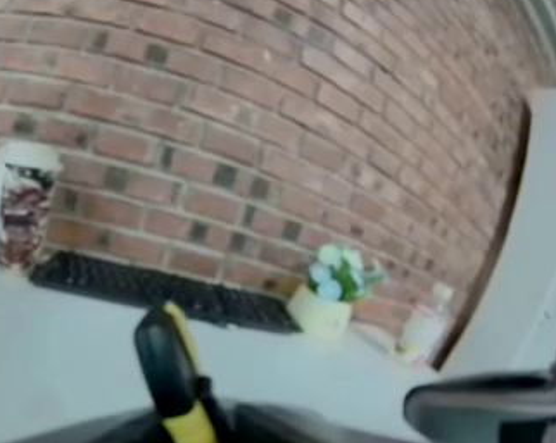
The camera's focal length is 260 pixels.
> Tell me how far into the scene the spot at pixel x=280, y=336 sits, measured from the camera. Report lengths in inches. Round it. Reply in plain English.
The depth is 16 inches.
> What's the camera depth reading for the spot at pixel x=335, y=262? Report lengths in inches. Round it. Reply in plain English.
Its depth is about 17 inches.
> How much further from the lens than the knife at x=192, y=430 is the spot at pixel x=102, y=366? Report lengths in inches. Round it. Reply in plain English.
The spot at pixel x=102, y=366 is farther by 4 inches.
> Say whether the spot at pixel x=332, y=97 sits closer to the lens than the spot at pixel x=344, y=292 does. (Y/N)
N
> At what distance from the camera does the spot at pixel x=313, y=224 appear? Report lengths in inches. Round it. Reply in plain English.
I'd estimate 23 inches.
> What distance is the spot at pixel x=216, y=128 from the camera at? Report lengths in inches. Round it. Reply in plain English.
Estimated at 18 inches.
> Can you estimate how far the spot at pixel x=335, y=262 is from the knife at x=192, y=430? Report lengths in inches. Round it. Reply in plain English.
Around 16 inches.
